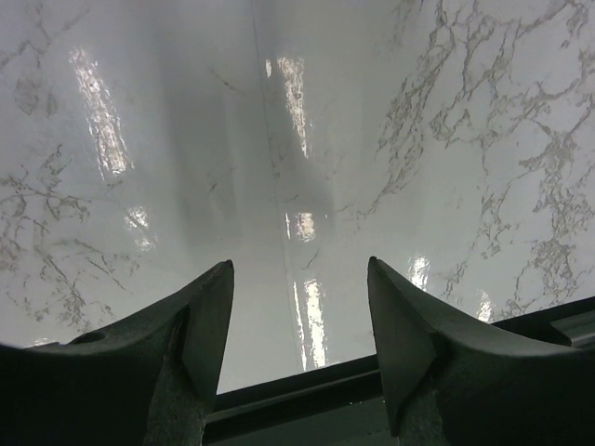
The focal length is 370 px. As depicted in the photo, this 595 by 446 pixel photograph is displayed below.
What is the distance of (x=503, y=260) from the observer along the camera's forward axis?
21.6cm

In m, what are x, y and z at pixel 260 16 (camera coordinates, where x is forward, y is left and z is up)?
(0.130, 0.015, 0.074)

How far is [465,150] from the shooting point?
175 mm

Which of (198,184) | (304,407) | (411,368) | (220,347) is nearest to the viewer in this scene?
(411,368)

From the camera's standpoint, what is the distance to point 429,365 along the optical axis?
0.255 feet

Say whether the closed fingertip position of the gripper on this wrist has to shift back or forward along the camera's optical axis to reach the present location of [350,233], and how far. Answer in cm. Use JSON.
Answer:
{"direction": "forward", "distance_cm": 3.2}

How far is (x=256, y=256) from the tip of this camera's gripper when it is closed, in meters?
0.03

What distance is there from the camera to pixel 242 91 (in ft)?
0.46

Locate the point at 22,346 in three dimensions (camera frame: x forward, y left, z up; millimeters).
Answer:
(165, 128, -56)

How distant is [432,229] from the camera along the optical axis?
193 millimetres

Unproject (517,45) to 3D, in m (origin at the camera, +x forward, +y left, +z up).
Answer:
(0.158, -0.094, 0.078)

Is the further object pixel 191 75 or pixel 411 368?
pixel 191 75

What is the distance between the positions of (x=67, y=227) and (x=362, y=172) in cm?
12.7

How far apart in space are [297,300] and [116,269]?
0.289 ft

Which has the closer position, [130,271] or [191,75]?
[191,75]

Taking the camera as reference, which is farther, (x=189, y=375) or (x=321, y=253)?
(x=321, y=253)

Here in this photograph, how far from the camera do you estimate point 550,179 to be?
7.75 inches

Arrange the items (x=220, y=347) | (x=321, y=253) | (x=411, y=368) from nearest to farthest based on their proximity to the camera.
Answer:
(x=411, y=368) < (x=220, y=347) < (x=321, y=253)

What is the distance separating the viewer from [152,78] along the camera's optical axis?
0.13 meters

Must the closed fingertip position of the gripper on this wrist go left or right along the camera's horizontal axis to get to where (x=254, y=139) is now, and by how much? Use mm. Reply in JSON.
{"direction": "left", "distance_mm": 18}

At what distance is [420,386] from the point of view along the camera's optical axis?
0.275 ft

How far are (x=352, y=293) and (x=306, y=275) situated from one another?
0.03 metres

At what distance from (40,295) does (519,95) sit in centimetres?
23.4

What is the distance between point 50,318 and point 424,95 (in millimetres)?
193

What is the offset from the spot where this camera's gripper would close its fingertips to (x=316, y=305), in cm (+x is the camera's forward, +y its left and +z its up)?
(4.7, -0.9, -2.5)

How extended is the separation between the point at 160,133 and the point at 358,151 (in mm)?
83

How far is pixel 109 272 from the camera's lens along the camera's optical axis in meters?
0.16
